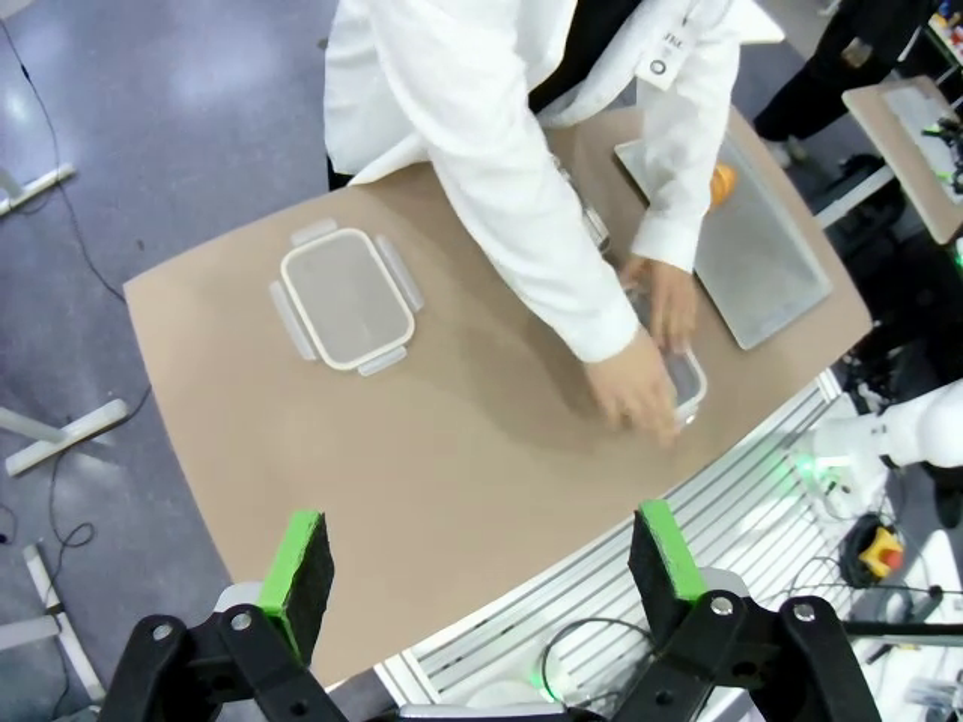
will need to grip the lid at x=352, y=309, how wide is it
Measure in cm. 13.0 cm
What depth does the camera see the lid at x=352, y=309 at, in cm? 69.8 cm
